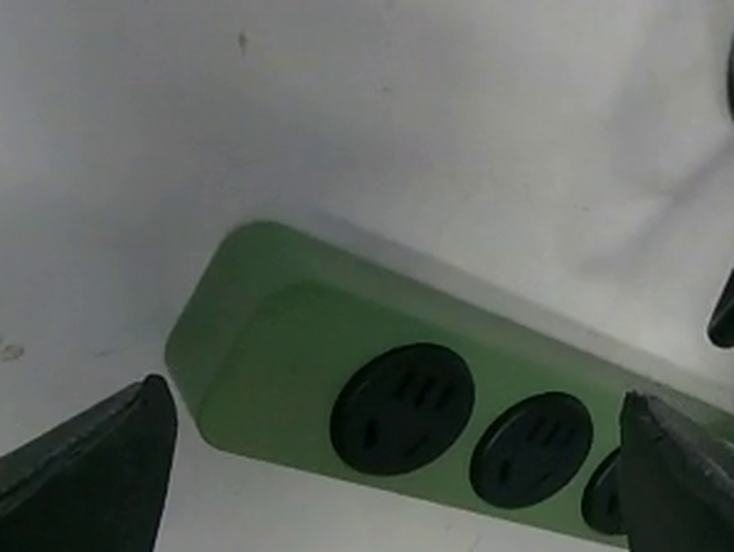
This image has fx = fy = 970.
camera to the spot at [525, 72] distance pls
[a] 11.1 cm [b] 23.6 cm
b
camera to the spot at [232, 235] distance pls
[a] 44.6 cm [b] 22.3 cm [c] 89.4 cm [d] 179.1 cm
b
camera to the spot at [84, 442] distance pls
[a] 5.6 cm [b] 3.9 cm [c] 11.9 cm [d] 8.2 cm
c
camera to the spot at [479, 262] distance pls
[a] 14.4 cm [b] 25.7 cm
b
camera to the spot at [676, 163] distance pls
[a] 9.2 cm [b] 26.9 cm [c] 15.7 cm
b
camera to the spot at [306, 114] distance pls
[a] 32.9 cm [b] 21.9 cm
b
